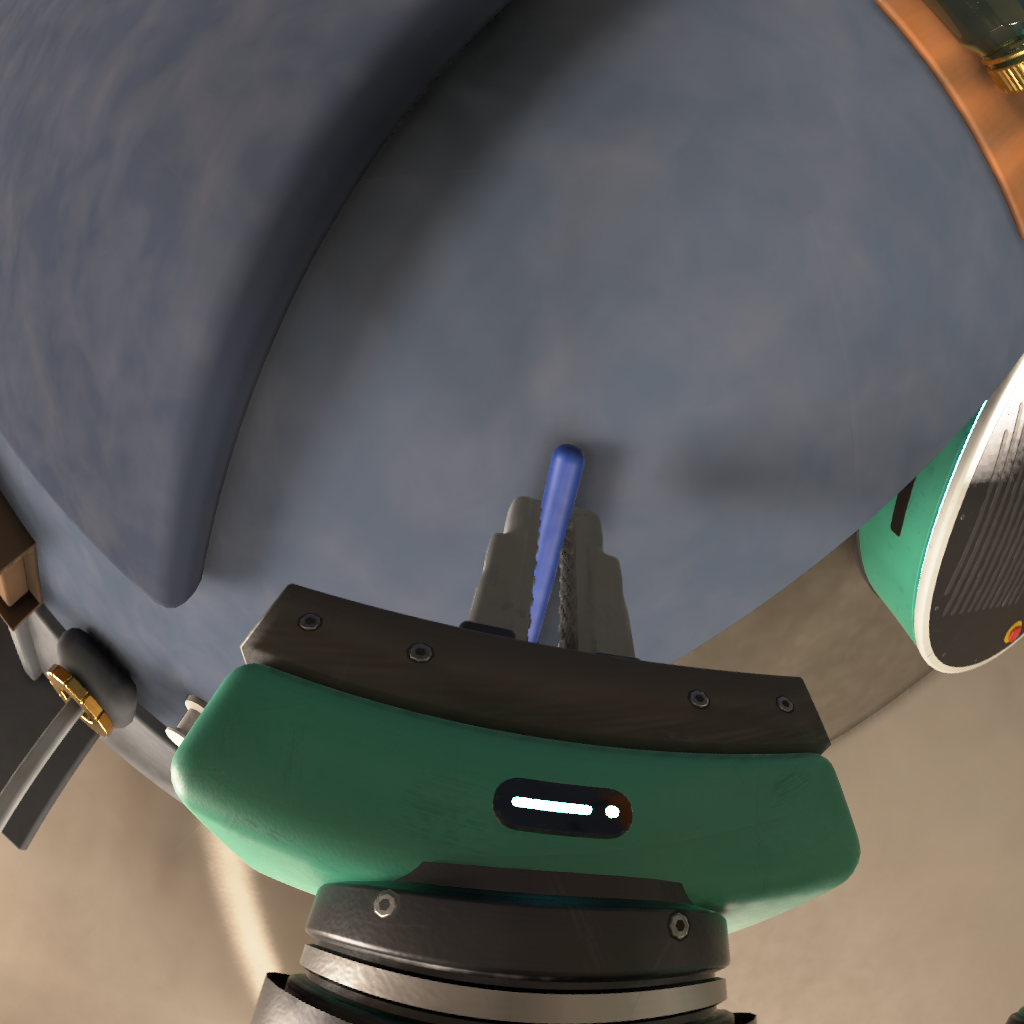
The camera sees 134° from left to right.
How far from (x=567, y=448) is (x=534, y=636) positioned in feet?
0.339

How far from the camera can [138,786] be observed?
1036 mm

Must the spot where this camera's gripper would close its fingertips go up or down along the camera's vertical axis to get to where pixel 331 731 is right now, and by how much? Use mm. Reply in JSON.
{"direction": "down", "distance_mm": 25}

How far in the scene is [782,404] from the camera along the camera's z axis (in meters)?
0.167

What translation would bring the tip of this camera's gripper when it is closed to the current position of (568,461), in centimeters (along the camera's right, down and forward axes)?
(0.8, -2.6, 1.3)

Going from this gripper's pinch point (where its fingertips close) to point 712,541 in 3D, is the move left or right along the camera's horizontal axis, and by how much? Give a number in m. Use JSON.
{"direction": "right", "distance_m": 0.085}

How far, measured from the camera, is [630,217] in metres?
0.140

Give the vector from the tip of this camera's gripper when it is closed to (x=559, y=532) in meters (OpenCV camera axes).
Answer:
(0.006, 0.004, 0.029)

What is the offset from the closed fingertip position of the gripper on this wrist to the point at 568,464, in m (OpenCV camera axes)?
(0.008, -0.025, 0.013)

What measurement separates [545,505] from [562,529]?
13mm

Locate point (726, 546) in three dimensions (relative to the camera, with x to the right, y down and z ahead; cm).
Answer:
(10.8, 1.7, 20.3)

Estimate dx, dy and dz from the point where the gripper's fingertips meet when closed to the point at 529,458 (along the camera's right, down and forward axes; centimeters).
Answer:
(-0.7, -2.9, 2.9)

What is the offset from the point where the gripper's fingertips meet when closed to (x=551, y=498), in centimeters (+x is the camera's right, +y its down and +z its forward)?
(0.2, -1.1, 2.2)

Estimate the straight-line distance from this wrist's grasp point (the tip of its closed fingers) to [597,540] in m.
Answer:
0.027

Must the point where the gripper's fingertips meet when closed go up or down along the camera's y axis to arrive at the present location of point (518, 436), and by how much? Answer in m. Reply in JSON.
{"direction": "up", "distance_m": 0.038}

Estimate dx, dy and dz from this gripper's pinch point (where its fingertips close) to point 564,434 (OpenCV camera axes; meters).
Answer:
(0.008, -0.039, 0.022)

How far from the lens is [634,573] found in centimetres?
21.5

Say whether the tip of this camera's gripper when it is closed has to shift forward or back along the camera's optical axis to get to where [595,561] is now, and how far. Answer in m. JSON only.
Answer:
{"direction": "back", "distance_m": 0.037}

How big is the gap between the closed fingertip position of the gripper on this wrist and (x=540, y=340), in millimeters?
75
